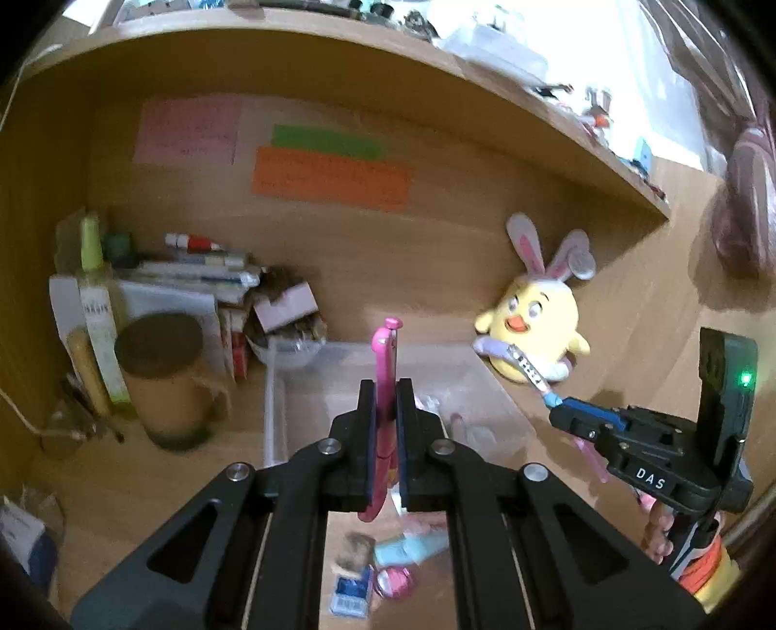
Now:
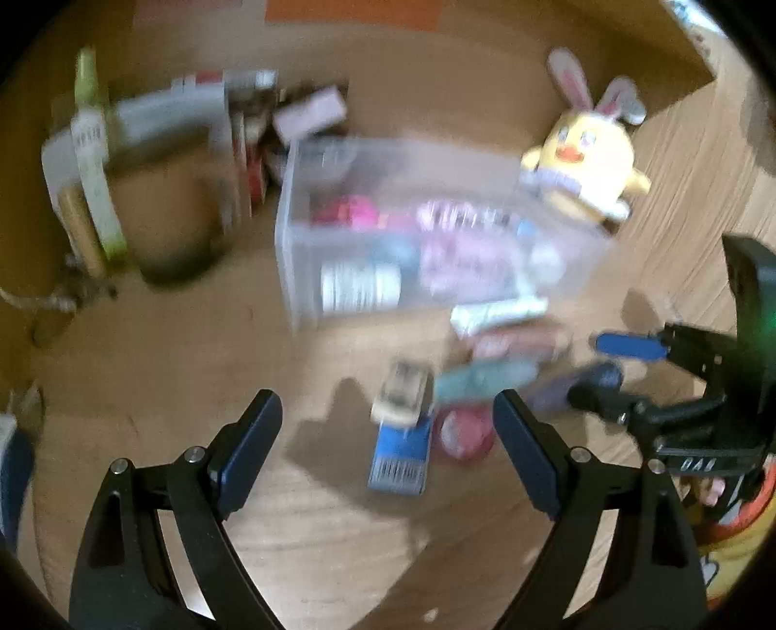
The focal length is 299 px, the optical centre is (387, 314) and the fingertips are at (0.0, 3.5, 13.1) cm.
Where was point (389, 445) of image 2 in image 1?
[342, 588]
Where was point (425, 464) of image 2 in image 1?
[366, 600]
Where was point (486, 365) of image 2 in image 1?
[414, 538]
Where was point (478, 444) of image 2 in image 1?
[404, 587]
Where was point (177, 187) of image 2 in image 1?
[181, 390]
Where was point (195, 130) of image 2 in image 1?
[190, 328]
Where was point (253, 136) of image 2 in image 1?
[237, 324]
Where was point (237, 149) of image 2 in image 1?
[224, 340]
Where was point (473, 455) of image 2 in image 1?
[401, 594]
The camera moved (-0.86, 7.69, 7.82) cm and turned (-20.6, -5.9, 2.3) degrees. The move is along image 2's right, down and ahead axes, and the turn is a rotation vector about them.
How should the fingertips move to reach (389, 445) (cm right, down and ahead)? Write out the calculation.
Match in image 1: (342, 588)
Lens distortion: too large to triangulate
Estimated depth ~ 14.0 cm
Right of the camera ~ 0.1 cm
Down from the camera ~ 6.6 cm
Offset = (right, down, depth) - fingertips = (0.1, 6.6, 14.0) - (0.0, 3.5, 13.1) = (0.1, 3.1, 0.9) cm
Between the fingers? no
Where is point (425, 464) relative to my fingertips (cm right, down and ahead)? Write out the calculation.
Match in image 1: (366, 600)
Lens distortion: too large to triangulate
Estimated depth ~ 13.6 cm
Right of the camera ~ 1.9 cm
Down from the camera ~ 7.5 cm
Offset = (right, down, depth) - fingertips = (1.9, 7.5, 13.6) - (0.0, 3.5, 13.1) = (1.9, 4.0, 0.5) cm
Between the fingers? no
